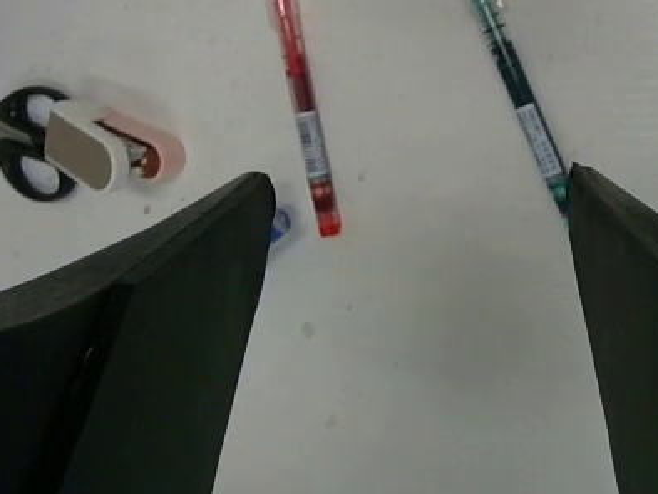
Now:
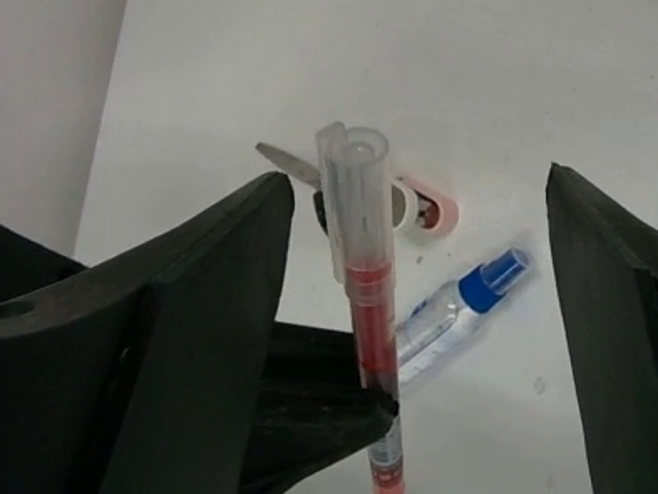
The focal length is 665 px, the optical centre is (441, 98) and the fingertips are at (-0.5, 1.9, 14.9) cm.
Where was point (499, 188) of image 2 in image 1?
[232, 120]
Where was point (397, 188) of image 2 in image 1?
[96, 138]
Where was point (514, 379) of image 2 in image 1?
[281, 325]
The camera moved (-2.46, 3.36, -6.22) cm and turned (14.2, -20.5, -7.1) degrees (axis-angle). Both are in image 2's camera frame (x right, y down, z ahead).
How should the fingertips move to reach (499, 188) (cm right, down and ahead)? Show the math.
Same point in image 1: (232, 120)
Lens distortion: small
Corrected for the turn = (232, 120) rotated by (-14.2, 20.5, 7.1) degrees = (463, 275)
Parallax in y = 275 - 188 = 87 px
Pixels from centre = 275 - 98 = 177 px
Depth = (focal length * move down - pixels from centre * move ahead) / parallax = (665 * 3.36 - 177 * (-6.22)) / 87 = (2234.4 - (-1100.94)) / 87 = 3335.34 / 87 = 38.3 cm
Right of the camera = (x - centre x) * depth / focal length = (499 - 441) * 38.3 / 665 = 3.3 cm
Down from the camera = (y - centre y) * depth / focal length = (188 - 98) * 38.3 / 665 = 5.2 cm
Offset = (right, down, depth) - fingertips = (3.3, 5.2, 38.3) - (-0.5, 1.9, 14.9) = (3.8, 3.3, 23.4) cm
Between the fingers? no
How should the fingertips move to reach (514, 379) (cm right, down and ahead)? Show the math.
Same point in image 1: (281, 325)
Lens distortion: small
Corrected for the turn = (281, 325) rotated by (-14.2, 20.5, 7.1) degrees = (478, 511)
Parallax in y = 511 - 379 = 132 px
Pixels from centre = 511 - 98 = 413 px
Depth = (focal length * move down - pixels from centre * move ahead) / parallax = (665 * 3.36 - 413 * (-6.22)) / 132 = (2234.4 - (-2568.86)) / 132 = 4803.26 / 132 = 36.4 cm
Right of the camera = (x - centre x) * depth / focal length = (514 - 441) * 36.4 / 665 = 4.0 cm
Down from the camera = (y - centre y) * depth / focal length = (379 - 98) * 36.4 / 665 = 15.4 cm
Offset = (right, down, depth) - fingertips = (4.0, 15.4, 36.4) - (-0.5, 1.9, 14.9) = (4.5, 13.5, 21.5) cm
Between the fingers? no
